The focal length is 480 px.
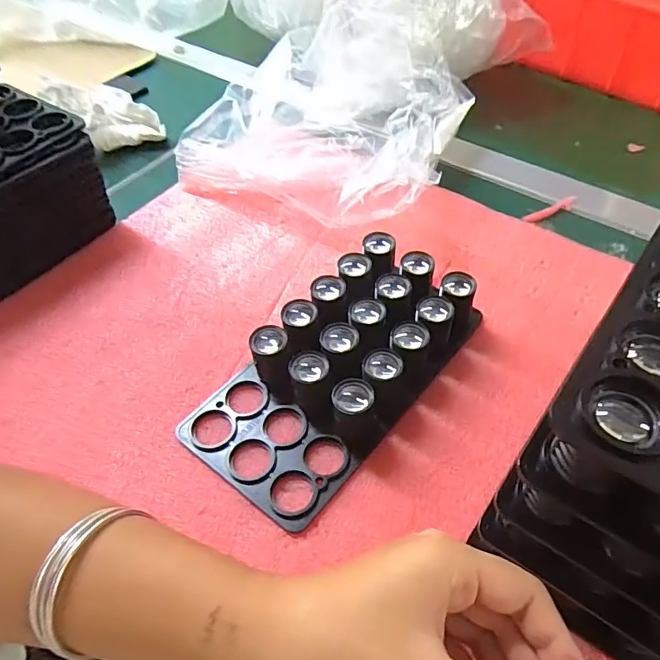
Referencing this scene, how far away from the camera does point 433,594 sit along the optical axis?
165 millimetres

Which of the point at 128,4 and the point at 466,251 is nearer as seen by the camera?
the point at 466,251

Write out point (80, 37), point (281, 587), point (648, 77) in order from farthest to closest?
point (80, 37), point (648, 77), point (281, 587)

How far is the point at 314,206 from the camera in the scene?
1.278ft

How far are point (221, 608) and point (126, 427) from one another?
0.15 metres

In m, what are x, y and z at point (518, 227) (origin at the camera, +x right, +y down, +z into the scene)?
(0.153, -0.079, 0.392)

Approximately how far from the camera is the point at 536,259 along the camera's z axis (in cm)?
36.5

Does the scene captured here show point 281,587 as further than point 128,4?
No

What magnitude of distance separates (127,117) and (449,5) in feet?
1.04

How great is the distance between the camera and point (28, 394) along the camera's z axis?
31.6 cm

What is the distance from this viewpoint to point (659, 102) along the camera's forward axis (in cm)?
51.3

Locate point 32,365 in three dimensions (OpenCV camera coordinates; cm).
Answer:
(-19.2, 2.6, 32.6)

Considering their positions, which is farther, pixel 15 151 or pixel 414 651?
pixel 15 151

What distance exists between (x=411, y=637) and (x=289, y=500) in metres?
0.11

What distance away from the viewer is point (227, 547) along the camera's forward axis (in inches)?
9.62

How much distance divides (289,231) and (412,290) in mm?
135

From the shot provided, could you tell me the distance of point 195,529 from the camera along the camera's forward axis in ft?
0.82

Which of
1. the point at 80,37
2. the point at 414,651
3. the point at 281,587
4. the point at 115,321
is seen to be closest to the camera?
the point at 414,651

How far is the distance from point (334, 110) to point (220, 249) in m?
0.19

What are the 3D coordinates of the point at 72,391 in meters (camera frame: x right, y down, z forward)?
(-0.159, 0.041, 0.310)

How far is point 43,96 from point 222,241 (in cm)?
21.5

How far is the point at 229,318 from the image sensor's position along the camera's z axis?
1.136ft

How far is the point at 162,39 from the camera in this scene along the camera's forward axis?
662 mm
